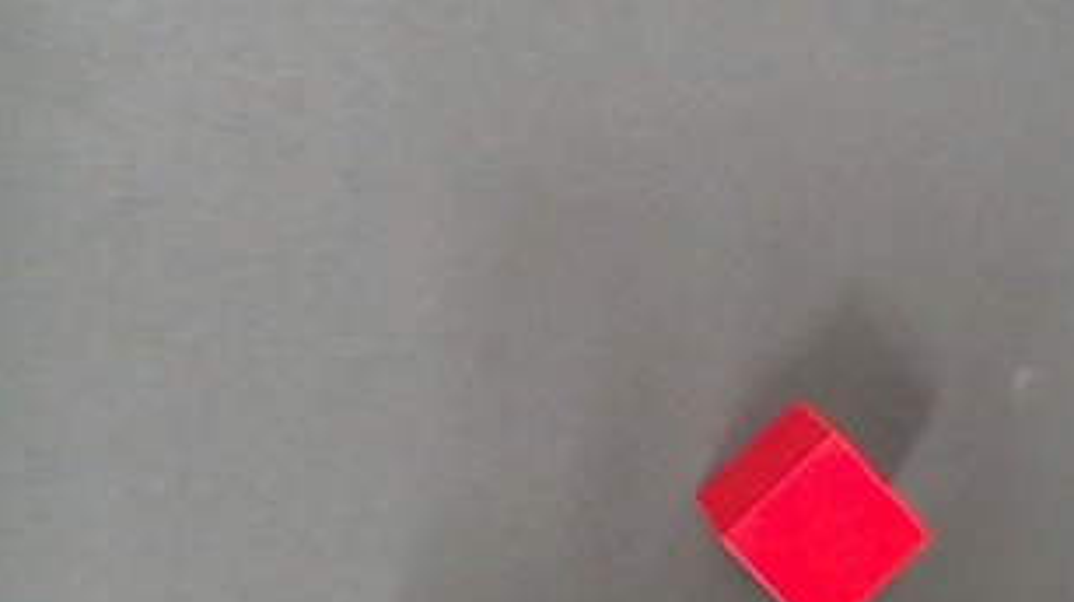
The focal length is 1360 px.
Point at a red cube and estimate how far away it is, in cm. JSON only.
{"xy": [806, 512], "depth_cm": 29.4}
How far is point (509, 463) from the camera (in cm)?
31.9
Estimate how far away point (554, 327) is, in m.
0.315
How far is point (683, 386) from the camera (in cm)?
32.4
